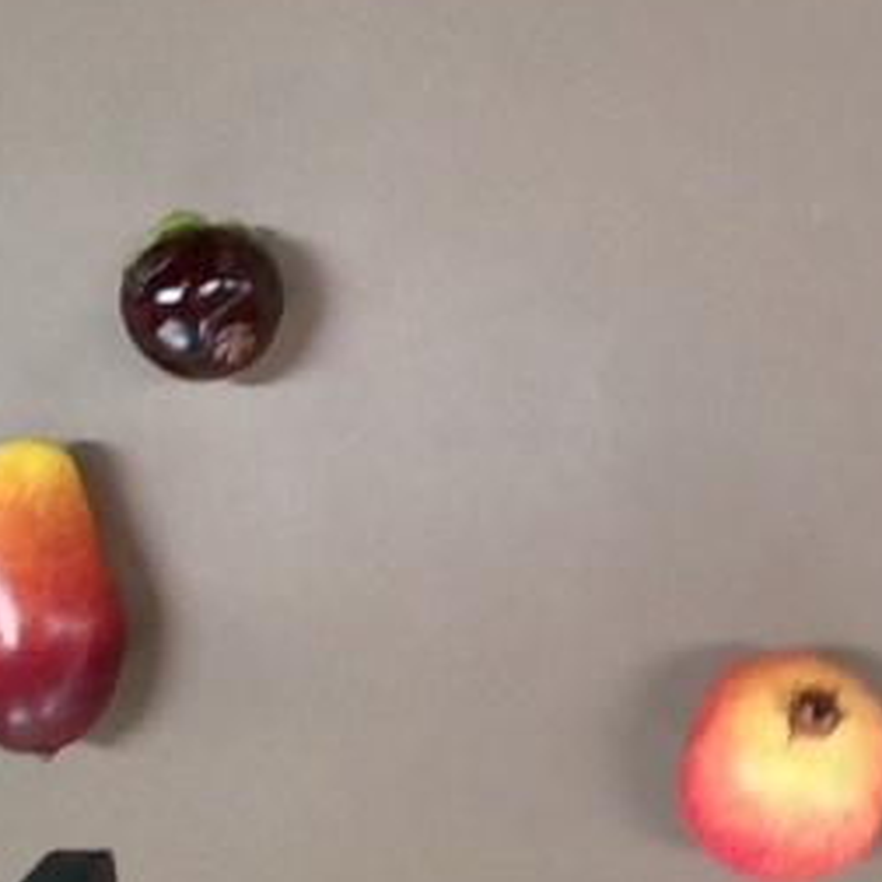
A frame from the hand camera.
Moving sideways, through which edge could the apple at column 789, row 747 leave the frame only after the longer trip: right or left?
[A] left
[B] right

[A] left

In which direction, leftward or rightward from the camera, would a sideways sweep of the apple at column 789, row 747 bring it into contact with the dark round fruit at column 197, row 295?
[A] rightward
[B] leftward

[B] leftward

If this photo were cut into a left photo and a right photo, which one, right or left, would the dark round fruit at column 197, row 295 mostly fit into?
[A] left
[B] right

[A] left

